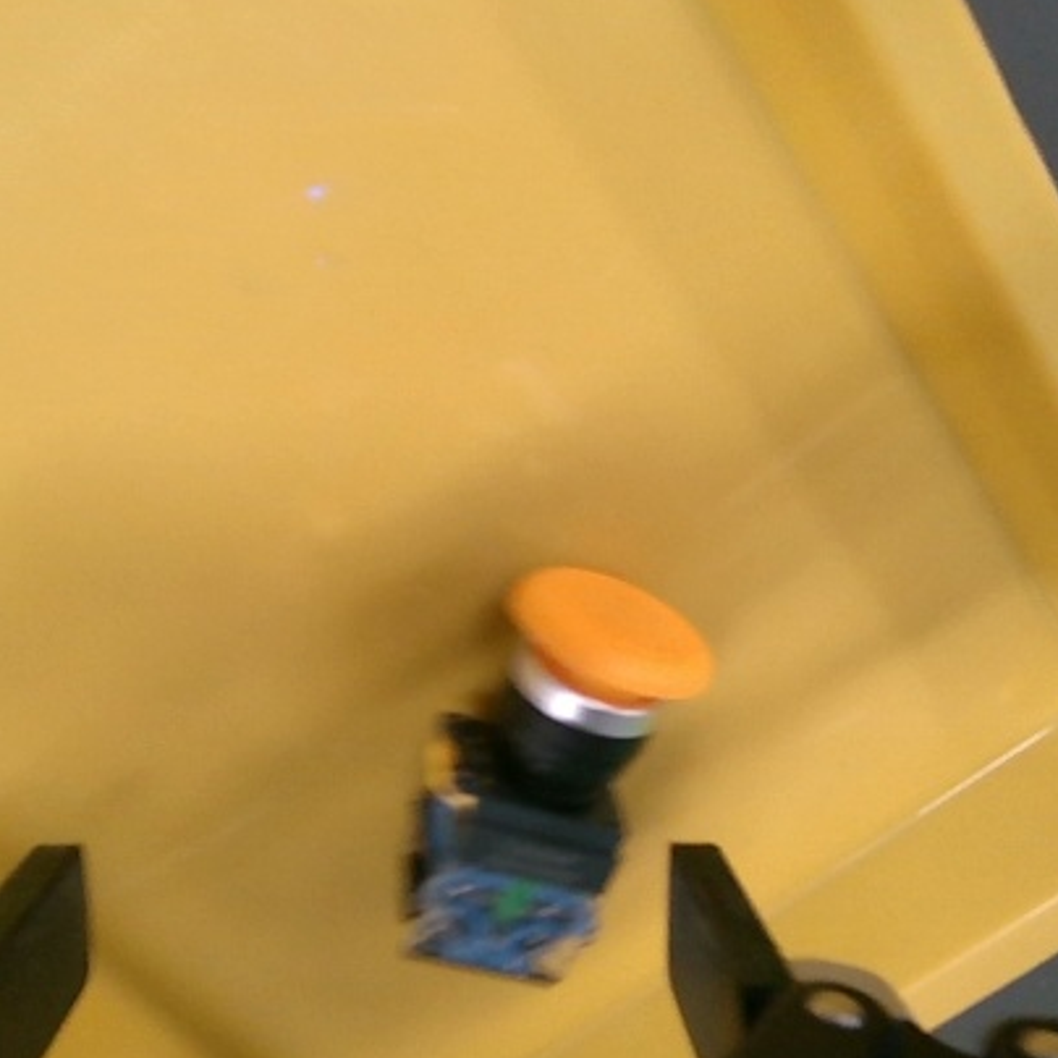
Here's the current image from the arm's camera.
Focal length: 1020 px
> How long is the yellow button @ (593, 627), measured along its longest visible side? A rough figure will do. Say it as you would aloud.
four centimetres
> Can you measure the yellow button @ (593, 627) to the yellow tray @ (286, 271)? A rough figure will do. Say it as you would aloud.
eight centimetres
